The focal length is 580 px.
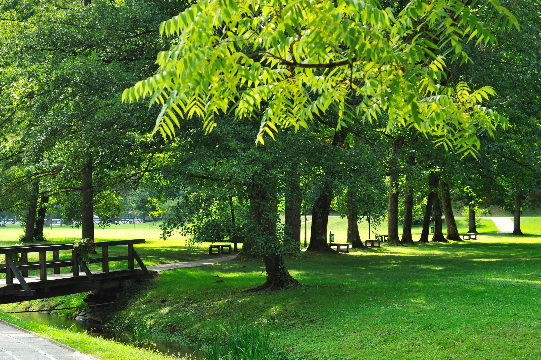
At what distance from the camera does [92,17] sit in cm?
1522

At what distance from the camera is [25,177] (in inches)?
827

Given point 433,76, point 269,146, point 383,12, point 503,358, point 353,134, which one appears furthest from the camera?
point 353,134

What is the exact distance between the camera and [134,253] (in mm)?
18230

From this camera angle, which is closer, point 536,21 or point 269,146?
point 269,146

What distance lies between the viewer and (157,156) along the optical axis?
16925 millimetres

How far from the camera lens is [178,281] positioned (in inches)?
702

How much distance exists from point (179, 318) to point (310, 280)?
4.81 metres

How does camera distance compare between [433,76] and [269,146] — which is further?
[269,146]

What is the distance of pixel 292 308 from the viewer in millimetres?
13455

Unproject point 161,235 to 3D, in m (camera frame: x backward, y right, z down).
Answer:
(-16.13, -3.05, 1.57)

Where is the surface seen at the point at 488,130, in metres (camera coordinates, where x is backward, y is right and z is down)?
(-3.74, 1.37, -0.31)

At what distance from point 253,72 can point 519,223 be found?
153 ft

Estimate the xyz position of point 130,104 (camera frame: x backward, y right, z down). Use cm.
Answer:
(-1317, -317, -171)

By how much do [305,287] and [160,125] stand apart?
12237 mm

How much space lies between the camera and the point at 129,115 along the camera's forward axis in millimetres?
12954

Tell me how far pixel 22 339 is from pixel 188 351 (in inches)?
166

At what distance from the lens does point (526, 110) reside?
18466mm

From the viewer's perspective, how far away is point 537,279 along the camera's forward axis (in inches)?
651

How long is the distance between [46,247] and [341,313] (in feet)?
26.5

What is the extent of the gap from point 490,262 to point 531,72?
8.32 metres

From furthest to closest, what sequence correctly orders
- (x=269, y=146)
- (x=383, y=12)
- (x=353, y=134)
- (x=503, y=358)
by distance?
1. (x=353, y=134)
2. (x=269, y=146)
3. (x=503, y=358)
4. (x=383, y=12)
